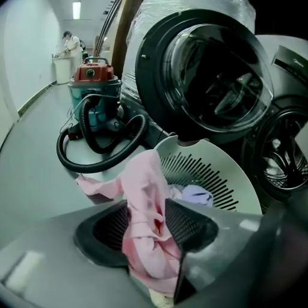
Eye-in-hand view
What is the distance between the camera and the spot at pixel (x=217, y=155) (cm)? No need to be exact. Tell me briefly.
27 centimetres, roughly.
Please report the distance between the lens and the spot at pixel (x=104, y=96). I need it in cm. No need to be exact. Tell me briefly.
Looks like 38 centimetres.
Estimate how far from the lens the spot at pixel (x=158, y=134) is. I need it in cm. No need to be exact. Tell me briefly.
46 centimetres or so.
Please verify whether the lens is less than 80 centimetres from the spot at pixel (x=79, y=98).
yes
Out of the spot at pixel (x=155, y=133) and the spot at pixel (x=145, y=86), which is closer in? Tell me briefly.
Should be the spot at pixel (x=145, y=86).
